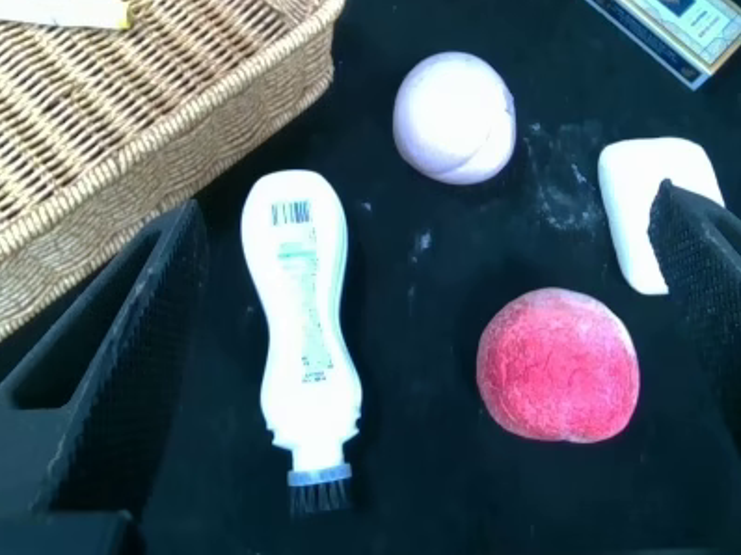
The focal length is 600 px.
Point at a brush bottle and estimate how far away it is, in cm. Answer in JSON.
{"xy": [302, 328], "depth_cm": 25.5}
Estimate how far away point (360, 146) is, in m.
0.331
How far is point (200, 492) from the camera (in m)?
0.259
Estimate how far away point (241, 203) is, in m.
0.309
